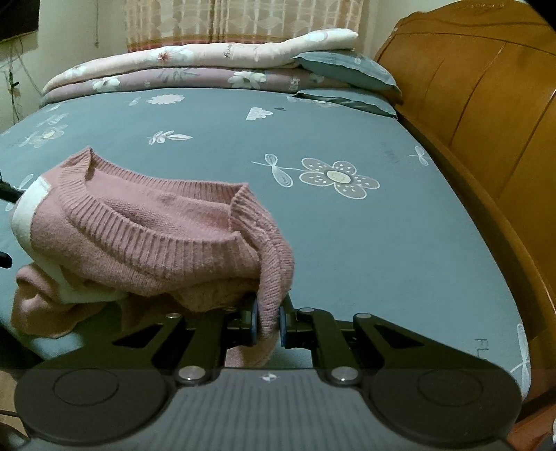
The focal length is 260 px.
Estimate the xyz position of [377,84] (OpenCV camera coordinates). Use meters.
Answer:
(0.445, -0.631, 0.862)

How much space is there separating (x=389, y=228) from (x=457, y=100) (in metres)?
0.51

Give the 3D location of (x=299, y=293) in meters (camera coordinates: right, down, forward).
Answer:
(0.034, 0.061, 0.285)

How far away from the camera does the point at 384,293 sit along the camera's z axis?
11.48 inches

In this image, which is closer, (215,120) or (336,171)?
(336,171)

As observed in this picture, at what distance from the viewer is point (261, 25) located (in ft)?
5.79

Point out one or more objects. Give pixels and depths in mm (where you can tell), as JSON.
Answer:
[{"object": "blue floral bed", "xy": [347, 250], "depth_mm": 341}, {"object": "wooden headboard", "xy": [487, 115]}]

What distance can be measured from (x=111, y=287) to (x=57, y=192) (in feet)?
0.27

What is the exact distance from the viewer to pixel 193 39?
1906mm

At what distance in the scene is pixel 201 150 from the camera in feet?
1.70

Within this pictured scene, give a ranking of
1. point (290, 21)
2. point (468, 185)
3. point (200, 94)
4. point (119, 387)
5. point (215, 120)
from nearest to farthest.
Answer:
point (119, 387) → point (468, 185) → point (215, 120) → point (200, 94) → point (290, 21)

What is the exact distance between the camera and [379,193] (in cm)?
45.4

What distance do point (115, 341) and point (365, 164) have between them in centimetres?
57.7

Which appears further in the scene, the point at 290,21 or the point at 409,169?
the point at 290,21

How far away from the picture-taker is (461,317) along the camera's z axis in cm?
26.3

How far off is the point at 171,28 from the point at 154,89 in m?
1.73

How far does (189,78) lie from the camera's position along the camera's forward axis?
0.95 meters

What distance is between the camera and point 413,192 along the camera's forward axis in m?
0.48
